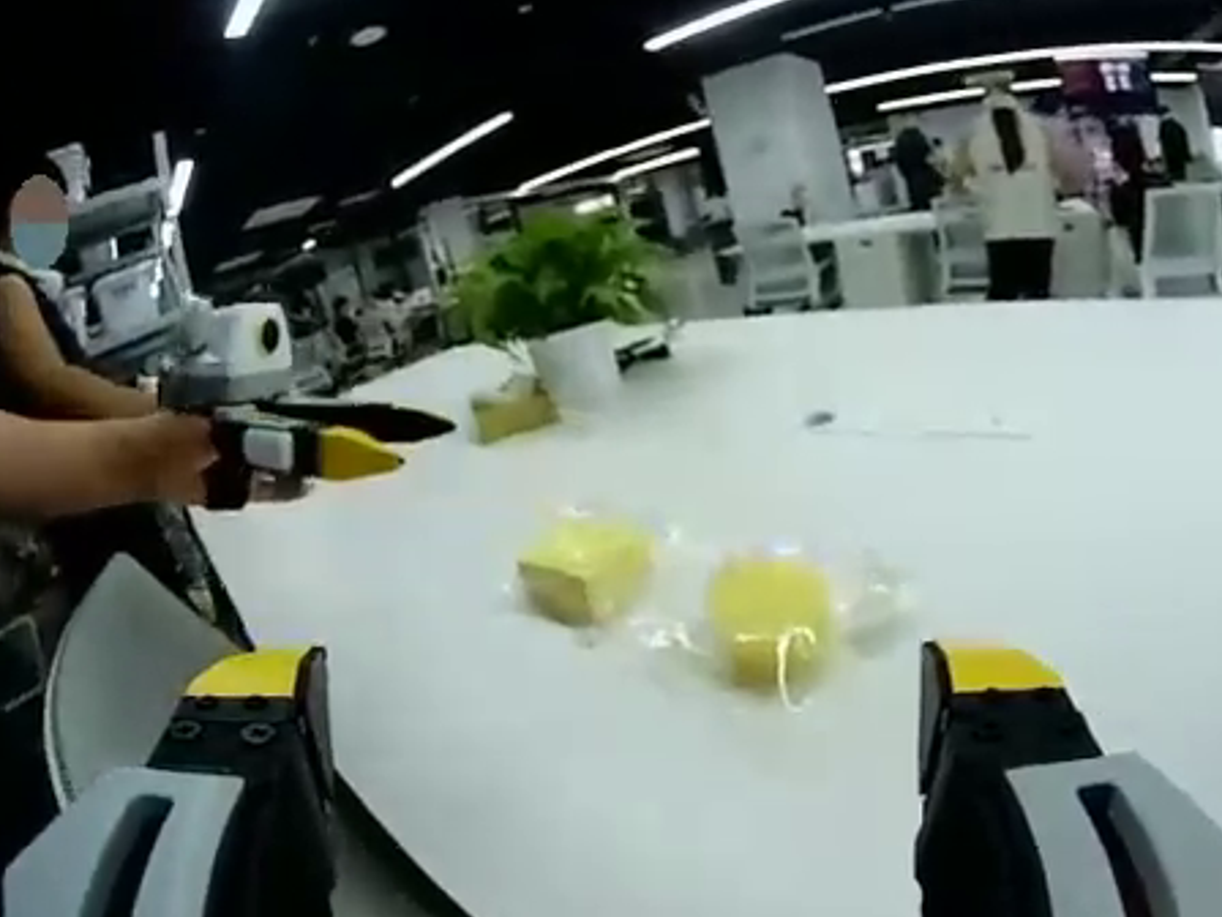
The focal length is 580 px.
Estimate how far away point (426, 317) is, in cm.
521.7
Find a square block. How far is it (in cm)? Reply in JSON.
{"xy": [585, 566], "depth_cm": 40.4}
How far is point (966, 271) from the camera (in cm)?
264.5
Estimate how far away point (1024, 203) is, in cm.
205.0
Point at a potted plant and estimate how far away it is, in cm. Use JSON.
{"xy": [563, 287], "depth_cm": 85.5}
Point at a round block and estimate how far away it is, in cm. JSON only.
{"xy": [773, 607], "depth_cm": 31.8}
